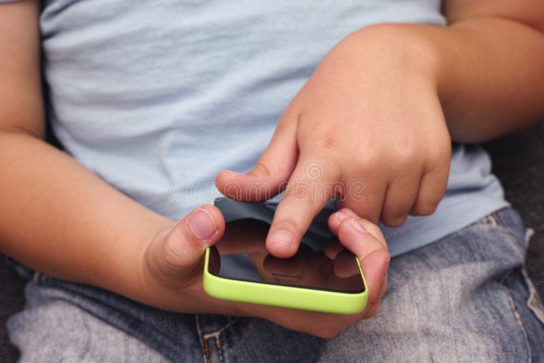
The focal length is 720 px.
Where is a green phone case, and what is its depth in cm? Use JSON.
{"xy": [285, 294], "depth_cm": 25.3}
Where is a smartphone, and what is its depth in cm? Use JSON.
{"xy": [283, 276], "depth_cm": 27.3}
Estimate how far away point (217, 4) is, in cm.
37.4
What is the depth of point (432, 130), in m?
0.318
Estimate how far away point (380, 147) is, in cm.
31.1
